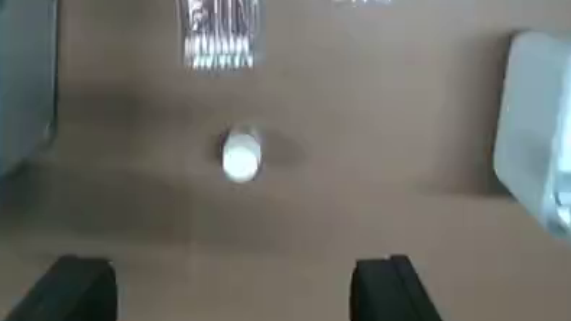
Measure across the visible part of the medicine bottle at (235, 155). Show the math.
Real span ≈ 3.3 cm
Edge pixels: (221, 155), (260, 155)
Apparent span = 260 - 221 = 39 px
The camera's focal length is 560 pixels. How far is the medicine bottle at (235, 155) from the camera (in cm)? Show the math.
Depth = focal length × real span / apparent span = 560 × 3.3 / 39 = 47.4 cm
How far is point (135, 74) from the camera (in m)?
0.51
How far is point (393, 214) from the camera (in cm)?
53.9
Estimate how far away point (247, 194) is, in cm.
53.7
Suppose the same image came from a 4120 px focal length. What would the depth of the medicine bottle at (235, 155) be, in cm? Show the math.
Depth = focal length × real span / apparent span = 4120 × 3.3 / 39 = 348.6 cm
